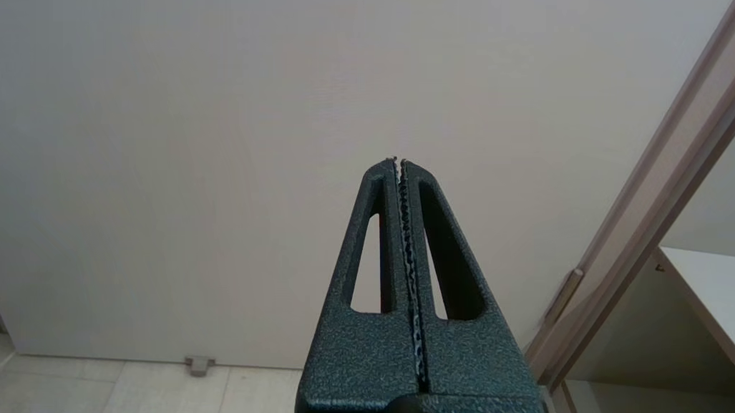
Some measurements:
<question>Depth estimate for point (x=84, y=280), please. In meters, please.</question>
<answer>0.733</answer>
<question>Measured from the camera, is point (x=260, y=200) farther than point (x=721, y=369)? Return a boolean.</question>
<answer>false</answer>
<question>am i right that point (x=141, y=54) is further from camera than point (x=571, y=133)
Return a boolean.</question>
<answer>false</answer>
